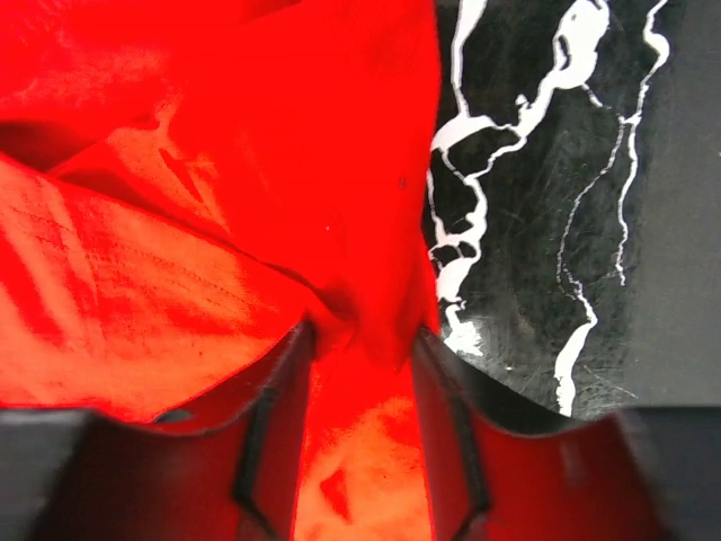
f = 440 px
(1) How much further away from here is the spot at pixel (149, 397) than the spot at pixel (390, 24)? Give it in cm. Round it. Format: JSON
Solution: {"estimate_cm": 6}
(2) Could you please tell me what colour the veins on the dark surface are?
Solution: They are white.
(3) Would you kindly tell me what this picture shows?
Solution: It shows a gripper's fingers over a crumpled red cloth on a dark, marble-patterned surface.
(4) How far off is the spot at pixel (293, 310) from whoever took this picture? Give it in cm. Round it. Format: JSON
Solution: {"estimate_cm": 14}
(5) ok so the spot at pixel (567, 177) and the spot at pixel (267, 333), which one is further away from the camera in this shot
Format: JSON
Solution: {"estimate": "spot at pixel (267, 333)"}
(6) How far into the scene is the red cloth seen at (224, 168), counting from the camera? Give it in cm. Round it. Format: JSON
Solution: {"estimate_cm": 12}
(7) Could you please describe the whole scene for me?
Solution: A bright red cloth with folds and creases covers much of the left side and centre of the view. It lies on a black surface with white, marble-like veins, which shows on the right. Two blurry gripper fingers reach in from the bottom edge, close to the cloth.
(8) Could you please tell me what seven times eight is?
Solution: Fifty-six.
